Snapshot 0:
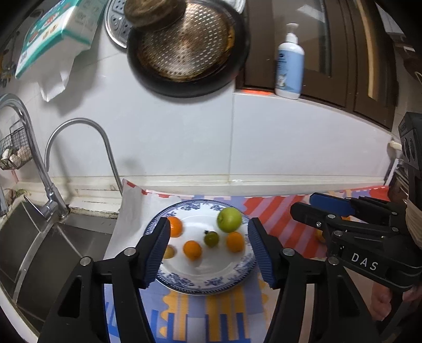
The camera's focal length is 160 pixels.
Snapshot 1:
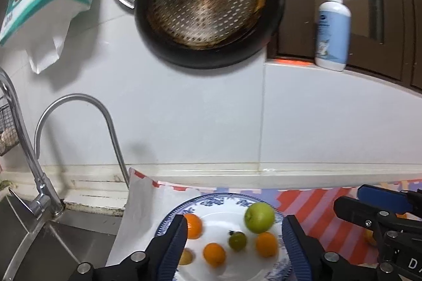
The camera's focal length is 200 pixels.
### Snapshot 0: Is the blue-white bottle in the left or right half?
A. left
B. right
B.

